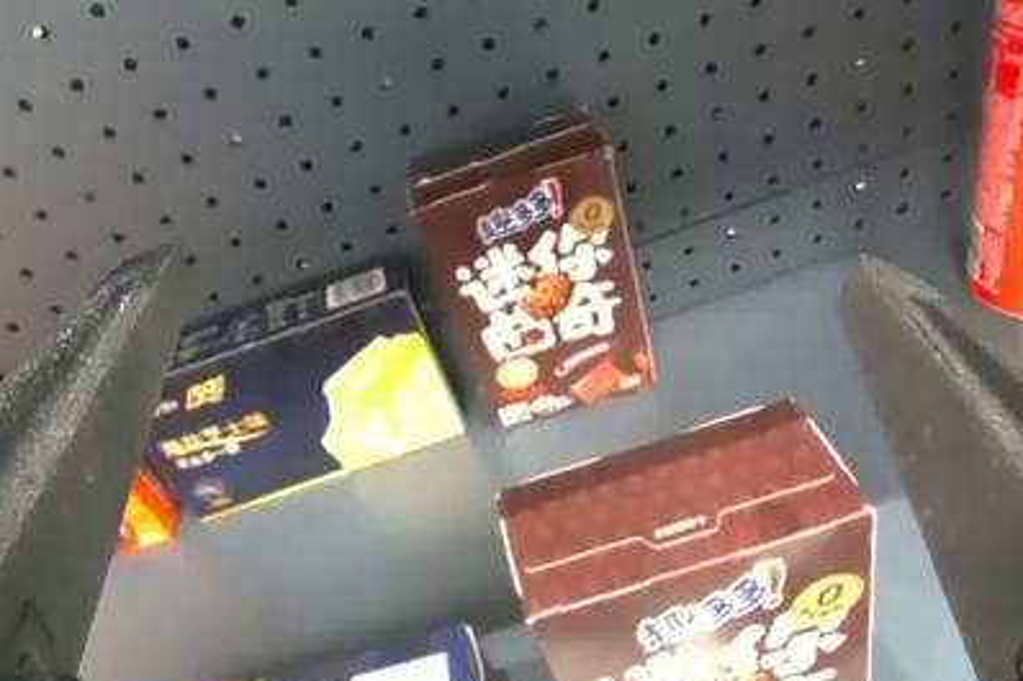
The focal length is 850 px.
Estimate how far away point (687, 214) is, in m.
0.453
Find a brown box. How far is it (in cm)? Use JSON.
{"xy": [690, 546], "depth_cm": 21.1}
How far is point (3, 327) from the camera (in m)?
0.424
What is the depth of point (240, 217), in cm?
41.2
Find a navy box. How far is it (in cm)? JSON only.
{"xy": [307, 394], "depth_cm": 43.4}
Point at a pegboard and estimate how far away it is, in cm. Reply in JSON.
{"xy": [16, 65], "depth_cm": 34.8}
